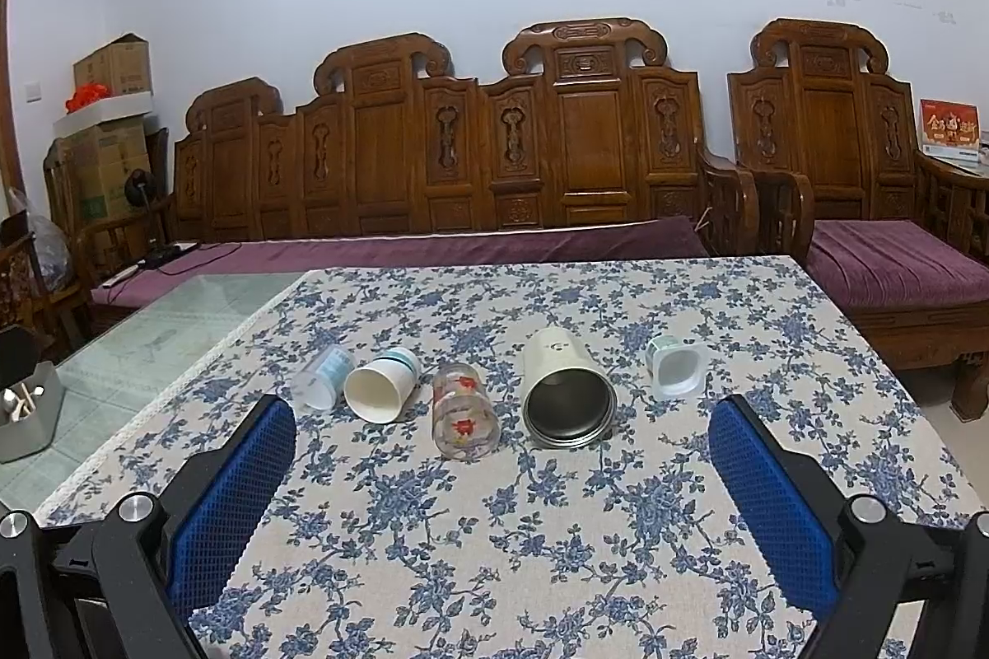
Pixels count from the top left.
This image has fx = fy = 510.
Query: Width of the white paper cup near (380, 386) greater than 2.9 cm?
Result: Yes
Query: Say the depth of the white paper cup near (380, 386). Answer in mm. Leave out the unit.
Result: 535
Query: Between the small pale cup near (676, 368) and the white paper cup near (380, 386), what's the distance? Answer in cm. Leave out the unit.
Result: 32.7
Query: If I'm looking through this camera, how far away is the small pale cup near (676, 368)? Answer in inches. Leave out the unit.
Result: 20.8
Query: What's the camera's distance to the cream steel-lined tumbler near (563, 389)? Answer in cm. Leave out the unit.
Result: 50.2
